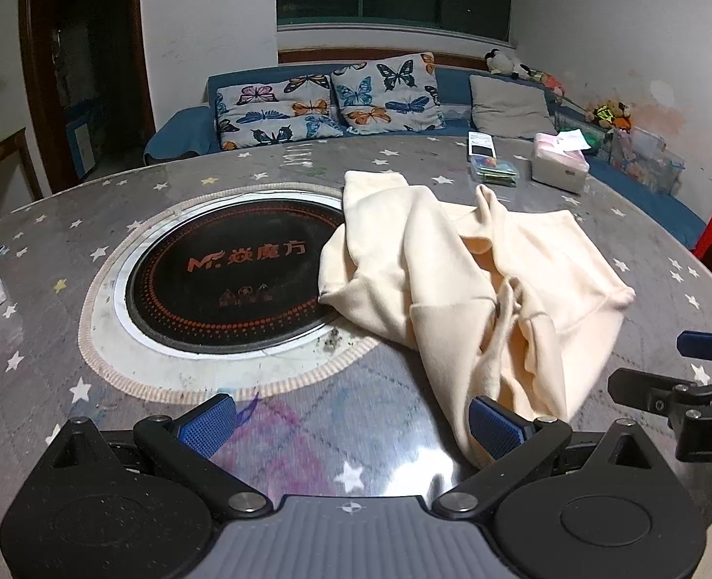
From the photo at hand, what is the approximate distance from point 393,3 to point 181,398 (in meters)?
3.115

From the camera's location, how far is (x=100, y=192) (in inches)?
18.83

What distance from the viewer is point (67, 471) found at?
52 millimetres

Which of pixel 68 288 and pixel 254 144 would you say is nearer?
pixel 68 288

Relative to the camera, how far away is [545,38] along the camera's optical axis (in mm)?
2103

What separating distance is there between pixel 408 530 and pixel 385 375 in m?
0.169

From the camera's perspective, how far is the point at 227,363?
0.747 feet

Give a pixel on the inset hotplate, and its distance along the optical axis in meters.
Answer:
(234,279), 0.299 meters

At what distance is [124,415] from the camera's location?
186mm

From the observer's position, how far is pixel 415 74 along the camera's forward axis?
179.4cm

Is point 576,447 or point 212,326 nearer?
point 576,447

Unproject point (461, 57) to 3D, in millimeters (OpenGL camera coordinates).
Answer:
(752, 1668, -2136)

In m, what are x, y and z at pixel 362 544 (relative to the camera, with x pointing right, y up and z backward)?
(0.001, -0.041, -0.048)

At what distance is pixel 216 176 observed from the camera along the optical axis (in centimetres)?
47.9

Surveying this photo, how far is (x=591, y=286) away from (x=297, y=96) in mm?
1838

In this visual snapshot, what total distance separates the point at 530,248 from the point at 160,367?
31.0cm

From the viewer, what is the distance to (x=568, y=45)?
6.287 feet

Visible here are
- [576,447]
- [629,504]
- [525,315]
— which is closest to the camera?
[629,504]
